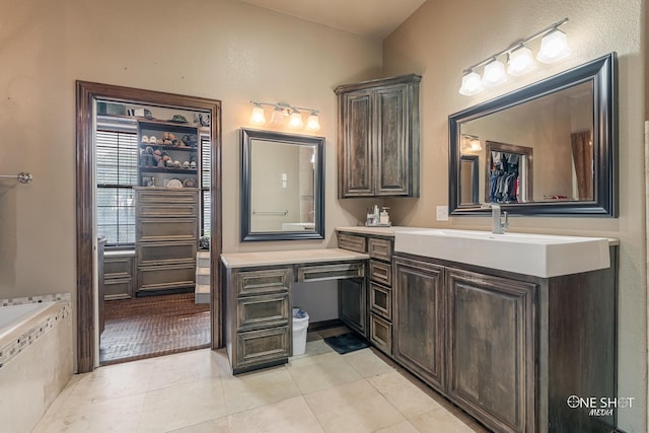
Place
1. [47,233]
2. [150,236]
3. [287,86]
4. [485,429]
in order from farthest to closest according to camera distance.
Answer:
[150,236] > [287,86] > [47,233] > [485,429]

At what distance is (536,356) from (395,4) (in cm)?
293

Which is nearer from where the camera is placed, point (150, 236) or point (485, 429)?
point (485, 429)

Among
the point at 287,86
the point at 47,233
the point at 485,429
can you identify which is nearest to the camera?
the point at 485,429

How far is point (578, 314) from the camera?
1.36 meters

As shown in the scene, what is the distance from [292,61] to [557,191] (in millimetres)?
2424

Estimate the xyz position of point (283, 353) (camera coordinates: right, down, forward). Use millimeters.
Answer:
(-313, 1042, 2227)

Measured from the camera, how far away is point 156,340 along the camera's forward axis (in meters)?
2.68

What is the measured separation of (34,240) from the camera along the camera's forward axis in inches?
80.9

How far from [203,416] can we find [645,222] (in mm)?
2514

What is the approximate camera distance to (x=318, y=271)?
2.39m

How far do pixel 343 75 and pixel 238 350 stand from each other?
8.99 ft

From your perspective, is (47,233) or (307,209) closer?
(47,233)

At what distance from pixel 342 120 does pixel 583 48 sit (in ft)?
6.07

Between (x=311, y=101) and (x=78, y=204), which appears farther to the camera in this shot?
(x=311, y=101)

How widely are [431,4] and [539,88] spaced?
142 cm

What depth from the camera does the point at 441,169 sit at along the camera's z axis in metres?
2.52

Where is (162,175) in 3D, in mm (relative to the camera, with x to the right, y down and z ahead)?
(-2486, -623, 4496)

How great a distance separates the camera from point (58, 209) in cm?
210

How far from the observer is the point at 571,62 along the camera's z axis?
165 centimetres

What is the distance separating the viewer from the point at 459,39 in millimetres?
2330

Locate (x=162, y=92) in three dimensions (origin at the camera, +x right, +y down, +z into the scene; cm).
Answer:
(-131, -100, 236)

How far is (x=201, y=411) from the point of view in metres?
1.74
